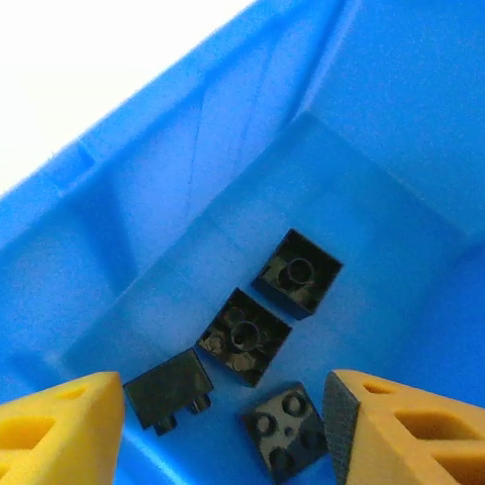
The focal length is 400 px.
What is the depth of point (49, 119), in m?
0.227
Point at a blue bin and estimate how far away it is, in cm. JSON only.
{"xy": [377, 128], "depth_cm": 22.6}
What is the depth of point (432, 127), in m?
0.203
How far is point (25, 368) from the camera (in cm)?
14.1
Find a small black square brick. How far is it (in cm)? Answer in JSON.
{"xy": [245, 337], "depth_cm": 18.2}
